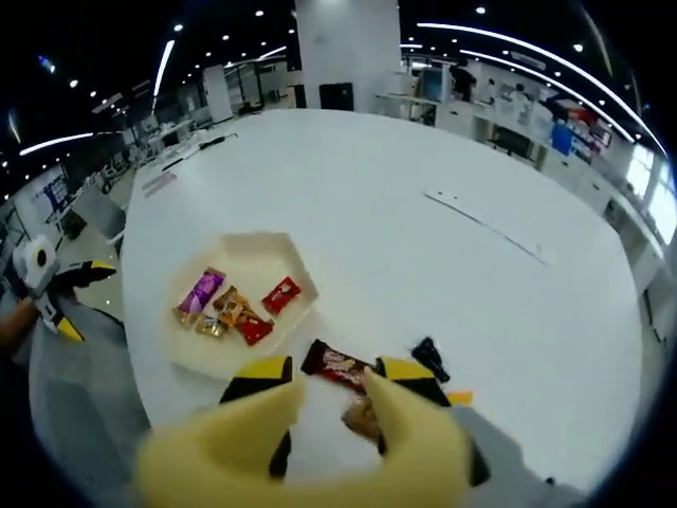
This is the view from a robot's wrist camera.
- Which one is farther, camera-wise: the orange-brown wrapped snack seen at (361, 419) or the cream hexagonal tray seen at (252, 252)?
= cream hexagonal tray
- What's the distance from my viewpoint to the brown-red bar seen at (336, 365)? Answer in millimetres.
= 191
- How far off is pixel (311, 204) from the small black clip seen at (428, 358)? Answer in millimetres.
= 312
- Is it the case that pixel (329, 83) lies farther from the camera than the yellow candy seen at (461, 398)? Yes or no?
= yes
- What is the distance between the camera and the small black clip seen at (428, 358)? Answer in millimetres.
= 189
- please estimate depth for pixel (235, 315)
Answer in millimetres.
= 218
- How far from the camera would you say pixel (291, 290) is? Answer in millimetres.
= 244
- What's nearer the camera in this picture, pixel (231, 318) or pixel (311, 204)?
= pixel (231, 318)
